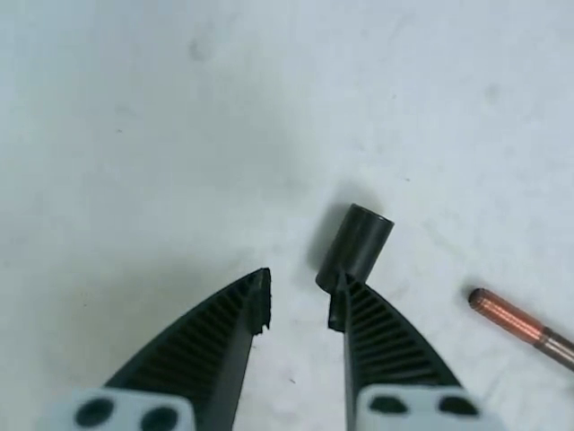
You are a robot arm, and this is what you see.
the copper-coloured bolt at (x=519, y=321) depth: 156 mm.
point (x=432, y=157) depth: 159 mm.
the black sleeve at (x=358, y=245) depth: 156 mm.
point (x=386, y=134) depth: 157 mm.
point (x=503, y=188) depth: 160 mm.
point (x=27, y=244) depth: 167 mm.
